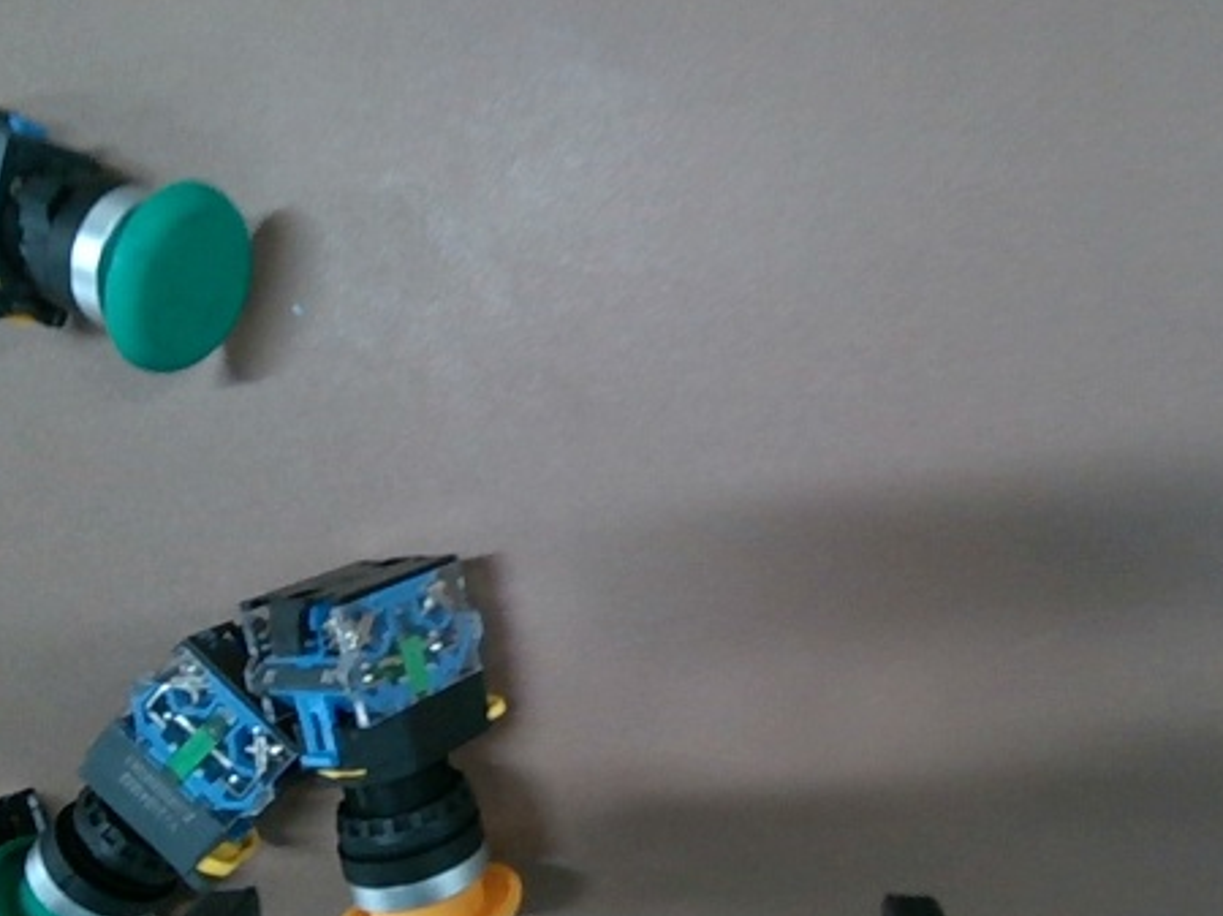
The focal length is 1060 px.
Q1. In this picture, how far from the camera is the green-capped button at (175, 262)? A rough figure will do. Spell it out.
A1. two hundred two millimetres

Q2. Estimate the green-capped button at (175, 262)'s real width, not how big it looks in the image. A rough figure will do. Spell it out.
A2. thirty-four millimetres

